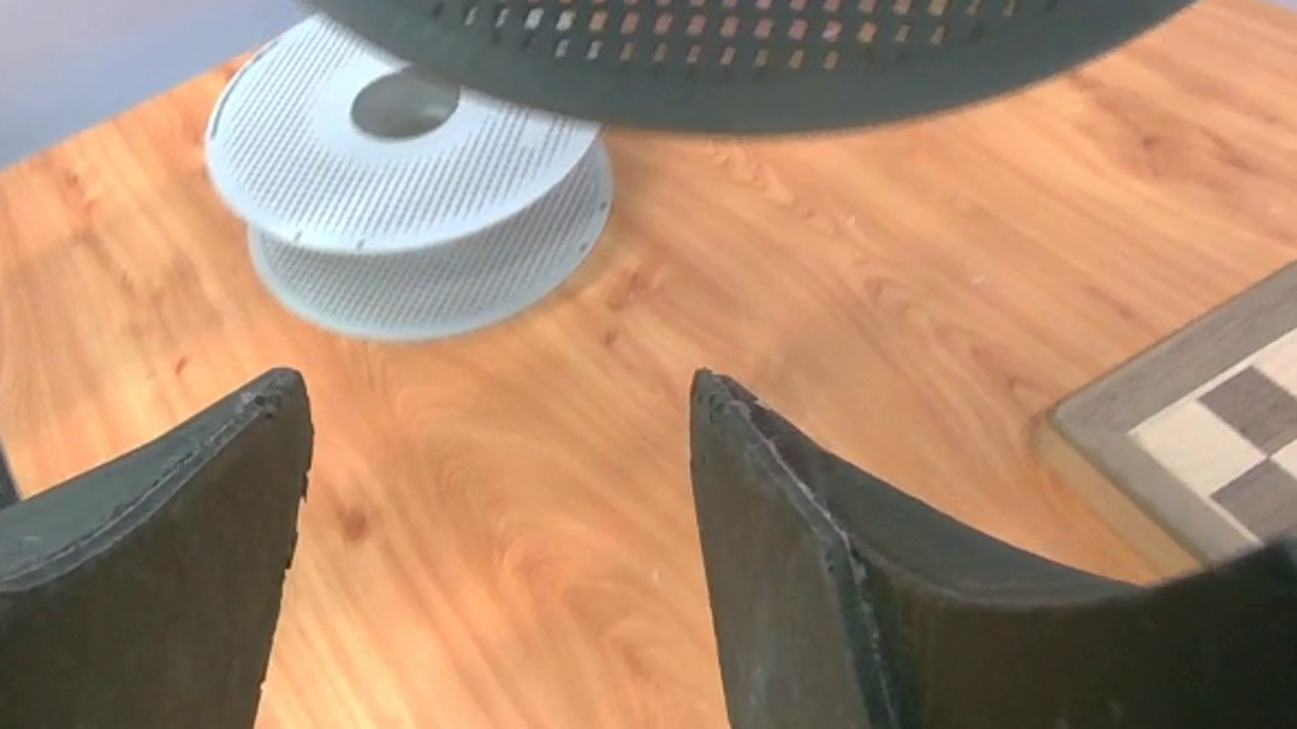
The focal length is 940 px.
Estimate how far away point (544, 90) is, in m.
0.127
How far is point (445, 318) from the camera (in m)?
0.454
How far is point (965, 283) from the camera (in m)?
0.437
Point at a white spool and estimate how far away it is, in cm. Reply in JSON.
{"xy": [419, 193], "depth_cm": 41.9}
